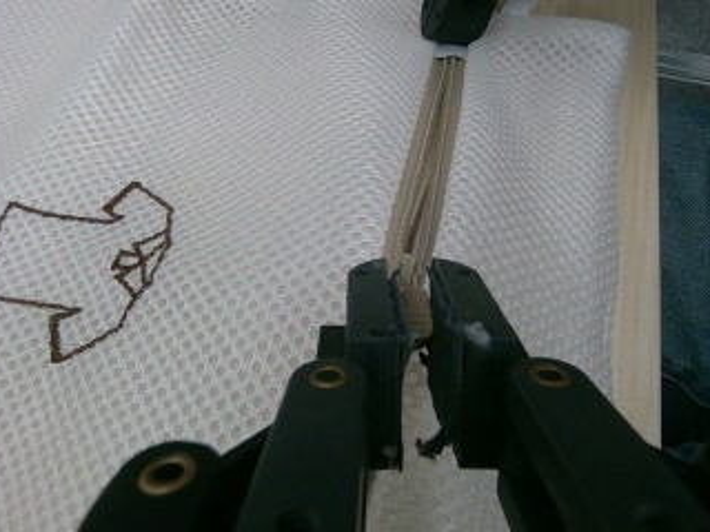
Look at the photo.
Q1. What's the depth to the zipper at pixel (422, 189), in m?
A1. 0.167

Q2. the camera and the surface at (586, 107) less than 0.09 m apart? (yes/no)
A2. no

